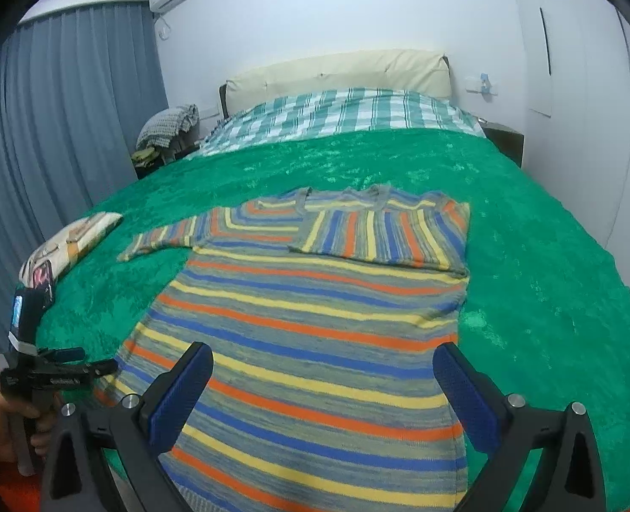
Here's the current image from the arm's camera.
The point at (402, 112) sits 1185 millimetres from the camera.
The distance from the camera to the point at (183, 240) is 429 millimetres.
Comparing the point at (385, 422) and the point at (501, 109), the more distant object is the point at (501, 109).
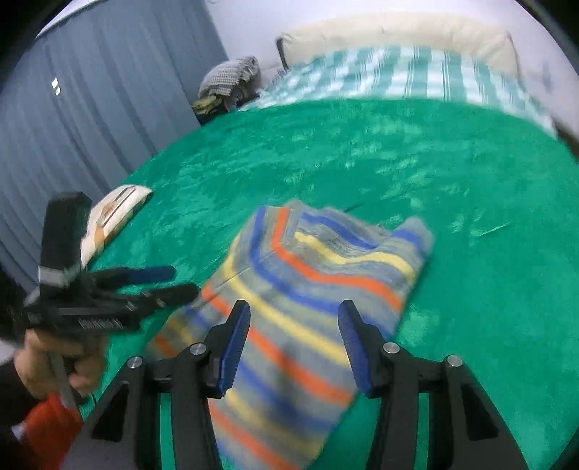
The point at (165, 196) sits 489 millimetres from the camera.
The distance from the camera to the point at (381, 321) is 153 millimetres.
Comparing the point at (427, 85) and the point at (461, 311), the more distant object is the point at (427, 85).
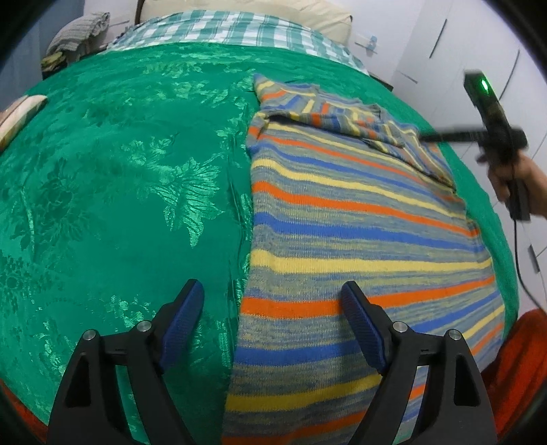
The point at (379, 84) sits 715 millimetres from the camera.
The distance from the camera to the point at (358, 102) is 346 millimetres.
Comparing the point at (264, 255) and the point at (229, 352), the more distant object is the point at (264, 255).
